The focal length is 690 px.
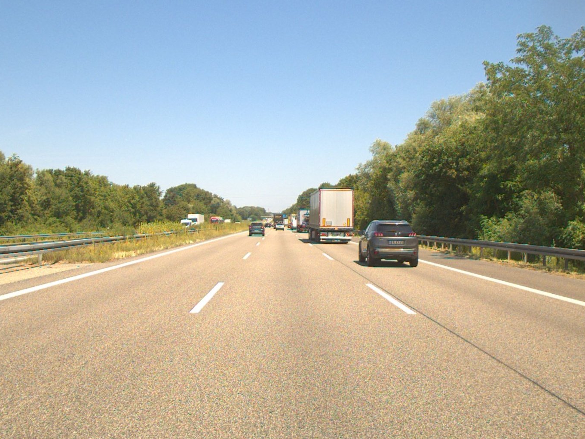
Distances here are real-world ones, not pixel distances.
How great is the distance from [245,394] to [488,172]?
36091 millimetres

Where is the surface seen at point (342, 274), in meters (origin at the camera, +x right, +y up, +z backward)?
(1.48, -1.55, -20.54)

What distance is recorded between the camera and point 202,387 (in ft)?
20.8

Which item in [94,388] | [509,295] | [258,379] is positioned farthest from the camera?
[509,295]

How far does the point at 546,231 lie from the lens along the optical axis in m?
33.6

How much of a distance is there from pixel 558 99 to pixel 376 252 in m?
12.7

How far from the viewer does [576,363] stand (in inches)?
302

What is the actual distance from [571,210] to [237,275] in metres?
18.9

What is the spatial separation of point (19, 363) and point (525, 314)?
8.15 meters

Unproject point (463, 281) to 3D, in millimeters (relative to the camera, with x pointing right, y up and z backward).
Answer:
(4583, -1584, -18611)

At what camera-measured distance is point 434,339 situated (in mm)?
9171

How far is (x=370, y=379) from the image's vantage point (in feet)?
22.3

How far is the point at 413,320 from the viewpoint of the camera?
10883 millimetres

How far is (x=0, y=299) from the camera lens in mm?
13525

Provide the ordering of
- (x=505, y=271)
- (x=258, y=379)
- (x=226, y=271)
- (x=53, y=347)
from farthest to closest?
(x=505, y=271) > (x=226, y=271) > (x=53, y=347) > (x=258, y=379)

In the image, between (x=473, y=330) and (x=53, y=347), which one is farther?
(x=473, y=330)

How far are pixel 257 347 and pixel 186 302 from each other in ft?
17.0

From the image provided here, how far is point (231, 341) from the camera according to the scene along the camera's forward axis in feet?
29.4

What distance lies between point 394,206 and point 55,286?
208ft

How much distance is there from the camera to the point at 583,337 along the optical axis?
942 cm

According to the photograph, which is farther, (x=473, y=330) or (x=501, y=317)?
(x=501, y=317)

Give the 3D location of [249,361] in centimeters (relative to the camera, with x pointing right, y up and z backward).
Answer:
(-47, -147, -752)

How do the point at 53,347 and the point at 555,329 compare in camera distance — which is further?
the point at 555,329
